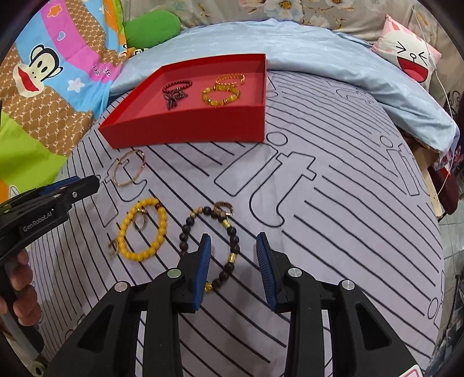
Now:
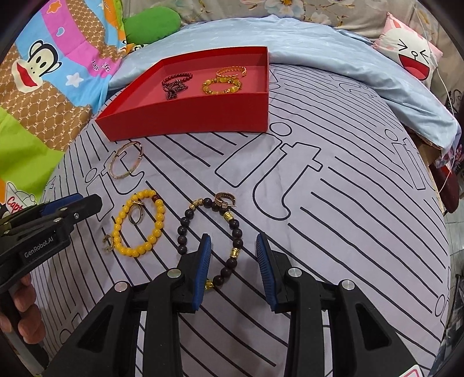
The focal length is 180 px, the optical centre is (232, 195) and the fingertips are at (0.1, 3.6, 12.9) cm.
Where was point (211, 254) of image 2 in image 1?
[210, 257]
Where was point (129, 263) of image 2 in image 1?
[134, 267]
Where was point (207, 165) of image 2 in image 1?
[206, 175]
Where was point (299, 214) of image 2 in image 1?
[293, 221]
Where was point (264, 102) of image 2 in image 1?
[261, 114]
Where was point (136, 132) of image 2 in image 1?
[138, 140]
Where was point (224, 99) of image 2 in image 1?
[223, 111]
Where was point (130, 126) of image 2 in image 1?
[132, 135]
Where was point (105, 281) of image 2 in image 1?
[110, 283]
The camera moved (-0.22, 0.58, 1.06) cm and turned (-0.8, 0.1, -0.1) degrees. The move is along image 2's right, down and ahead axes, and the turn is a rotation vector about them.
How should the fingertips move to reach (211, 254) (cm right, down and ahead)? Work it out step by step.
In image 1: (210, 257)
Lens distortion: small
Corrected for the turn = (210, 257) rotated by (0.8, -0.1, 0.1) degrees = (210, 254)
Shift in x = 210 - 211 = -1 px, too small to triangulate
Estimated depth ~ 13.4 cm
Right of the camera ~ -1.7 cm
Down from the camera ~ 4.6 cm
Offset = (right, down, depth) - fingertips = (-1.7, 4.6, 13.4) - (0.1, 3.6, 12.9) = (-1.8, 1.0, 0.5) cm
If I closed now, would that point be between the fingertips? maybe
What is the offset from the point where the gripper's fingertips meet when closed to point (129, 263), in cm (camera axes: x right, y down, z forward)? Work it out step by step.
In image 1: (134, 267)
Lens distortion: too large to triangulate
Estimated depth ~ 13.5 cm
Right of the camera ~ -9.3 cm
Down from the camera ~ 6.1 cm
Offset = (right, down, depth) - fingertips = (-9.3, 6.1, 13.5) - (0.1, 3.6, 12.9) = (-9.4, 2.5, 0.6) cm
If I closed now, would that point be between the fingertips? no
